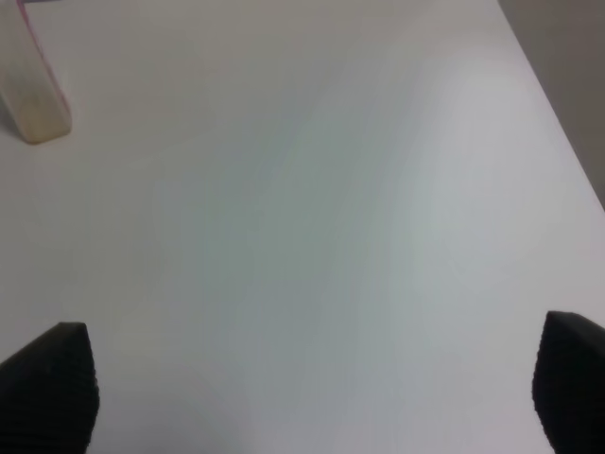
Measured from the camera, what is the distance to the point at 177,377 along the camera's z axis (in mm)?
338

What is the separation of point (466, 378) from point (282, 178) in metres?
0.20

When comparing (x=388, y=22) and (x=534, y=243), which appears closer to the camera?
(x=534, y=243)

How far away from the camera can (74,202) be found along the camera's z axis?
42.3 cm

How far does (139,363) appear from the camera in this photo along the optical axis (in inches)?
13.53

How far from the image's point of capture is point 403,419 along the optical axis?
32.3 cm

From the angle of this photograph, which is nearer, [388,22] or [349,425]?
[349,425]

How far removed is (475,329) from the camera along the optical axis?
0.36 meters

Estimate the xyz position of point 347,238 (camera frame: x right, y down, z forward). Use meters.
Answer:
(0.033, 0.006, 0.402)

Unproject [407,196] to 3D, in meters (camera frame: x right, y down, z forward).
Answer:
(0.081, -0.026, 0.427)

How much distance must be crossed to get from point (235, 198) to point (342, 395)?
0.557ft

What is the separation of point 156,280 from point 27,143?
0.18 m

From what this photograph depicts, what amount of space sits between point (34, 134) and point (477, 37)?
16.11 inches

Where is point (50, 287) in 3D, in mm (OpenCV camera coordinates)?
(-164, 37, 378)

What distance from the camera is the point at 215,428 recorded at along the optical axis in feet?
1.05

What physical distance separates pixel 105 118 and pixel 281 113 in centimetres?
14.8

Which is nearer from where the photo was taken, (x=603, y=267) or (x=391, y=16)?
(x=603, y=267)

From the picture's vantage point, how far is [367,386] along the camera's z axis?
33.5 centimetres

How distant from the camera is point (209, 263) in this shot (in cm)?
38.9

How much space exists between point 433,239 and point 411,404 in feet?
0.40

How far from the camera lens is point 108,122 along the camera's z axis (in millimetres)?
479
